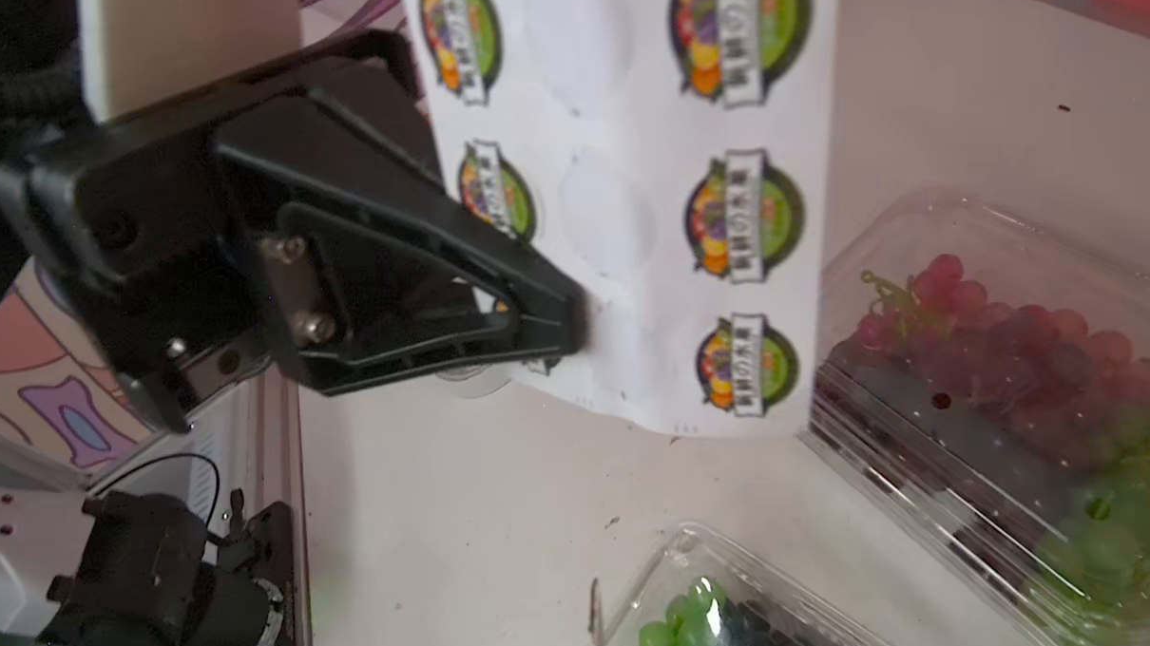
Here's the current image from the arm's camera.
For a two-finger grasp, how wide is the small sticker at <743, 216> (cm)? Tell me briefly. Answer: I'd put it at 2.0 centimeters.
